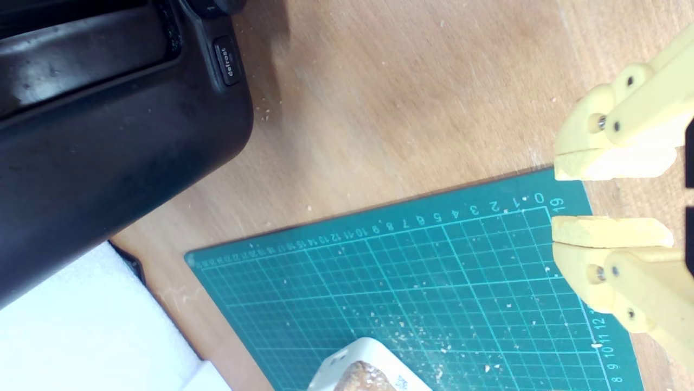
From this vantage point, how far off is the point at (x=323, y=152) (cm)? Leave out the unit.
33.1

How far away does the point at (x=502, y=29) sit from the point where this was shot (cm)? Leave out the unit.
23.1

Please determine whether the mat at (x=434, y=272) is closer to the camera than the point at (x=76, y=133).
no

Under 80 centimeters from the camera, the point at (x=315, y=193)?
yes

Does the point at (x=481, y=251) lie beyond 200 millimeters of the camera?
yes

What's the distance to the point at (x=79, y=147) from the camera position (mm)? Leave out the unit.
186

